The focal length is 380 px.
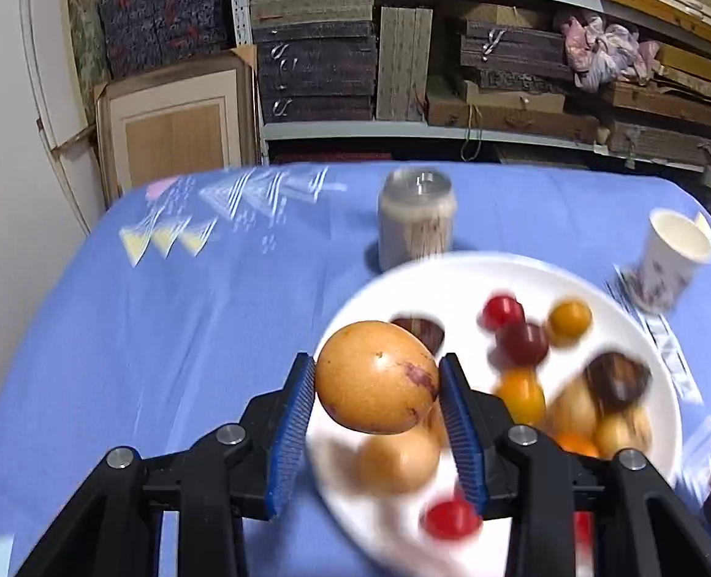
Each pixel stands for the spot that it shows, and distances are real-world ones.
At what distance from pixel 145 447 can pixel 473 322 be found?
269mm

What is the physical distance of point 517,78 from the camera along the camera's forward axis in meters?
0.997

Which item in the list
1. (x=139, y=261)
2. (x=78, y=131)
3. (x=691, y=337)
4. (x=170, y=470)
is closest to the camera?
(x=170, y=470)

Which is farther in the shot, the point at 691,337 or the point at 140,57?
the point at 140,57

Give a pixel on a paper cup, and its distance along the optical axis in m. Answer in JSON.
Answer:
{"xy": [672, 260], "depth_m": 0.238}

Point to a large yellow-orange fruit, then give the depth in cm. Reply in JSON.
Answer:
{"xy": [375, 373], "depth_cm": 10.9}

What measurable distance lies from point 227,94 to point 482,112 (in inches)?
32.34

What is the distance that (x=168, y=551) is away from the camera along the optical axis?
17.4cm

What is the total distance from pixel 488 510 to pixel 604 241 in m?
0.405

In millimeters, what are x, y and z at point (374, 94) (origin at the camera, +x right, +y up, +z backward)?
(59, 644, -1135)

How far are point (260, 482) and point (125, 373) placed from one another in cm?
26.6

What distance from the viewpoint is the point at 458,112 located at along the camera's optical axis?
110.9 cm

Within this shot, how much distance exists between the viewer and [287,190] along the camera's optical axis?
437 millimetres

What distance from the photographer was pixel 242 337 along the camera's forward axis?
0.297m

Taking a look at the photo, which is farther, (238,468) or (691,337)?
(691,337)

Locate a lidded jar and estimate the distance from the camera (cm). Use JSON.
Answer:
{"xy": [416, 220], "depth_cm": 28.2}

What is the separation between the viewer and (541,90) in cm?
101.0

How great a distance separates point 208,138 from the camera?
108.6 centimetres

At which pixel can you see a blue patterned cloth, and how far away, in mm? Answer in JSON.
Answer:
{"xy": [167, 346], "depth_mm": 290}

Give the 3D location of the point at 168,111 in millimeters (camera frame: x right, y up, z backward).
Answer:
(-631, 578, -1042)

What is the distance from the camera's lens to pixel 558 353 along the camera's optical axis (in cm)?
26.1

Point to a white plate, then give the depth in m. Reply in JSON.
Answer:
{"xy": [442, 285], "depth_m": 0.297}
